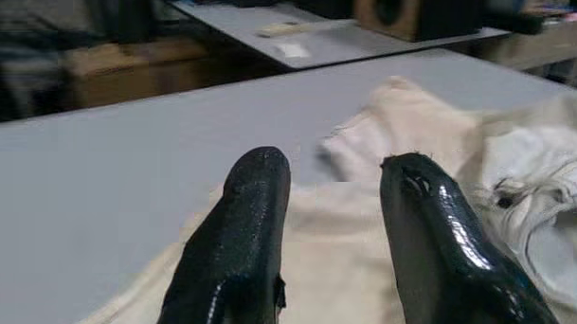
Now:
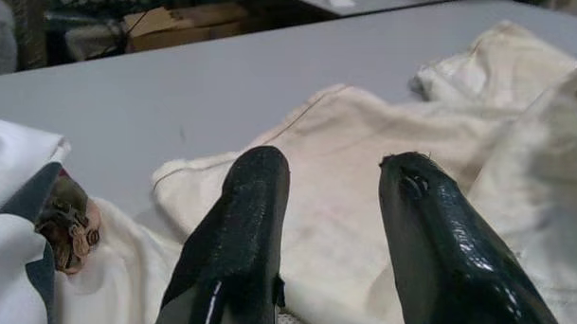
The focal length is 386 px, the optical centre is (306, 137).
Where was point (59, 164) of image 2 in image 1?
out of view
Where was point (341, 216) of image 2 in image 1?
out of view
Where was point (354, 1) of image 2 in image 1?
[308, 51]
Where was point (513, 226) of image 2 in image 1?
out of view
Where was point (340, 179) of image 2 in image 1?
hidden
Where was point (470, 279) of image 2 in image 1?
on the gripper
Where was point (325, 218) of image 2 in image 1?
out of view
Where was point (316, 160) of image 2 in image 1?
hidden
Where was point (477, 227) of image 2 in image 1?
on the gripper
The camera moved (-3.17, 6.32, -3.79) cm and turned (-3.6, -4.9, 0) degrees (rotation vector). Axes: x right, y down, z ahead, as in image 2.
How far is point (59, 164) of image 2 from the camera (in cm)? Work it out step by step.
Match in image 1: out of view, so can't triangulate
Depth ≈ 18.7 cm
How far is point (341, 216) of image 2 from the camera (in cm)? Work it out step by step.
Match in image 1: out of view, so can't triangulate
Depth ≈ 27.5 cm
